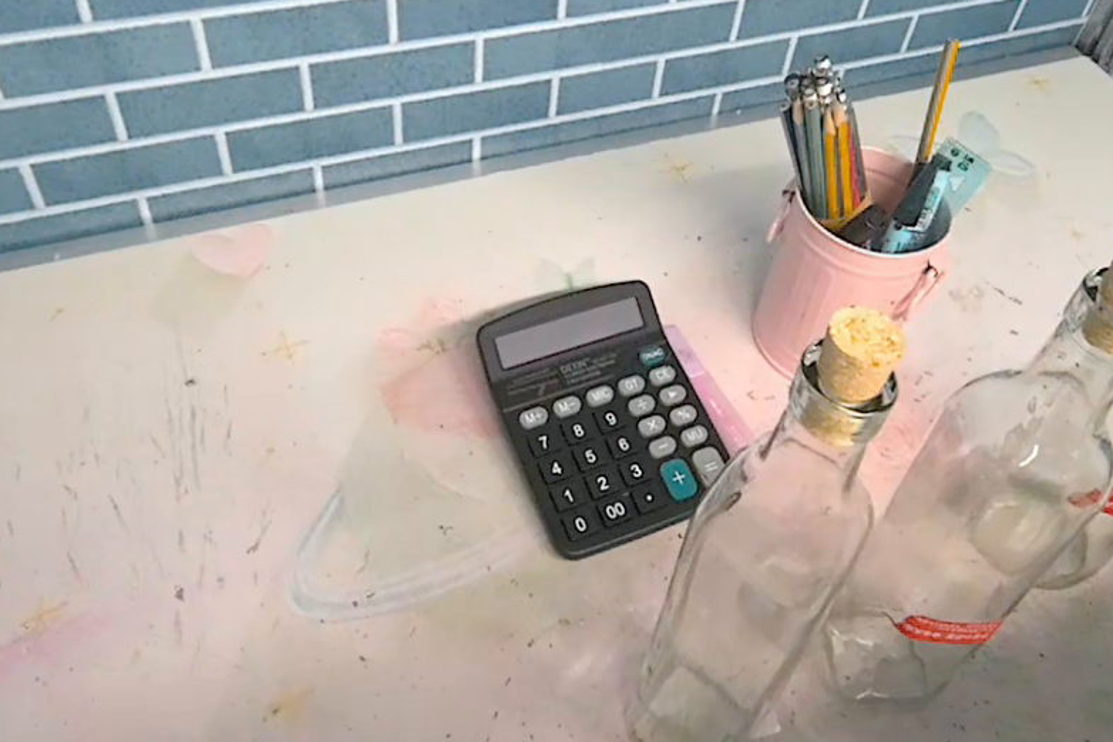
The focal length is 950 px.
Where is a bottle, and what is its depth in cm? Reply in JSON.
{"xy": [777, 529], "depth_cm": 31.9}
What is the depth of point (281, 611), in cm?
49.8
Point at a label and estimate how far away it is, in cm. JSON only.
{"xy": [930, 630], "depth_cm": 42.4}
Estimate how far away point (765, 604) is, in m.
0.334
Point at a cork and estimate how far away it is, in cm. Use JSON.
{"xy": [863, 345], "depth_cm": 27.6}
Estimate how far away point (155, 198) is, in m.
0.666
